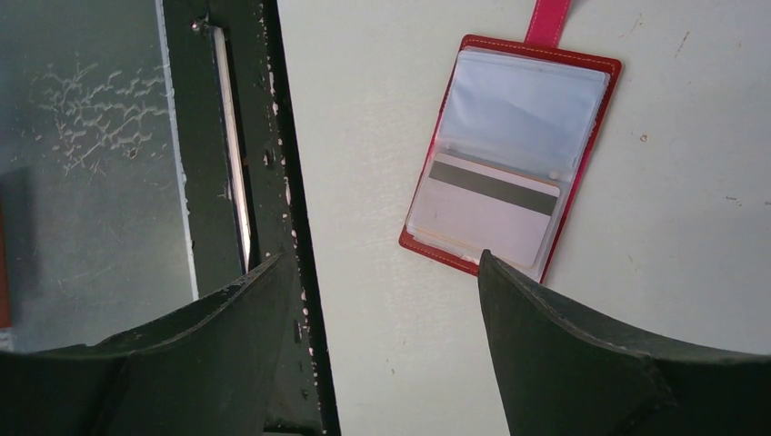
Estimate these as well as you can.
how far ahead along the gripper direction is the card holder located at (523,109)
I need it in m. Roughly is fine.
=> 0.13 m forward.
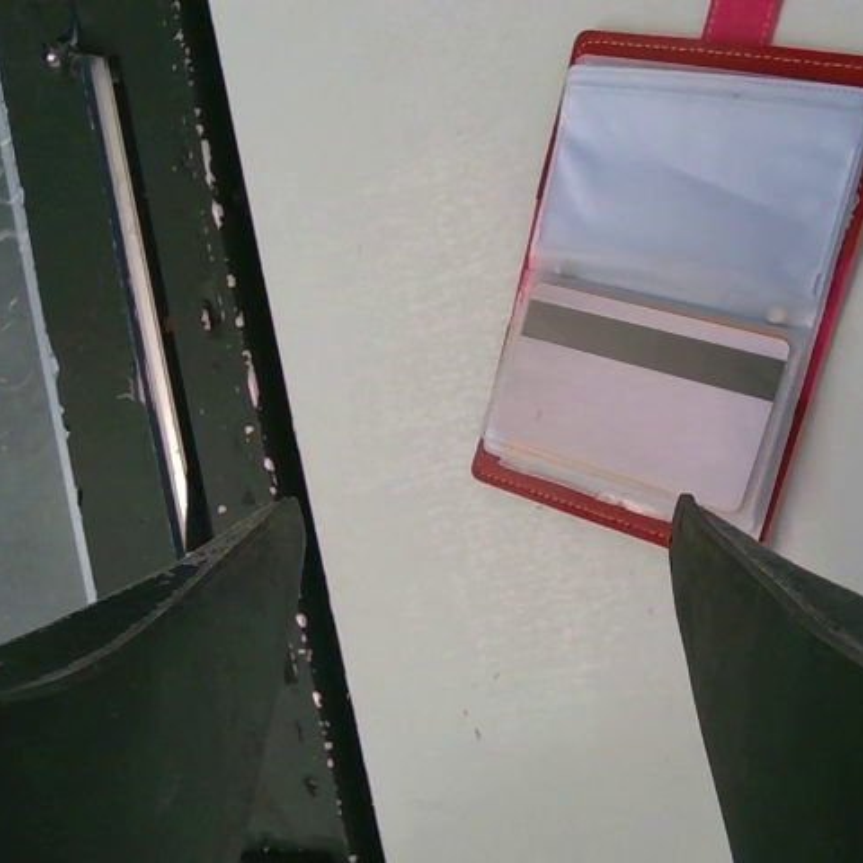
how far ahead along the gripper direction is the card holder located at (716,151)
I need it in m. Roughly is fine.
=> 0.14 m forward.
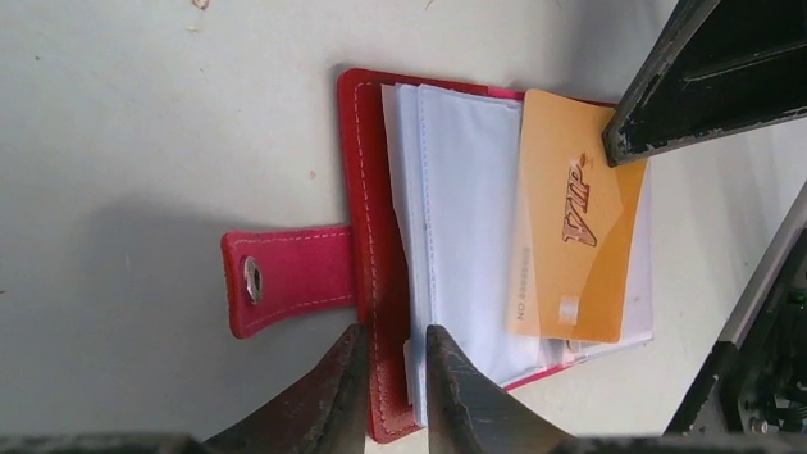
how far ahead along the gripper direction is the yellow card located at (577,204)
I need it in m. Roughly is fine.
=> 0.06 m forward.
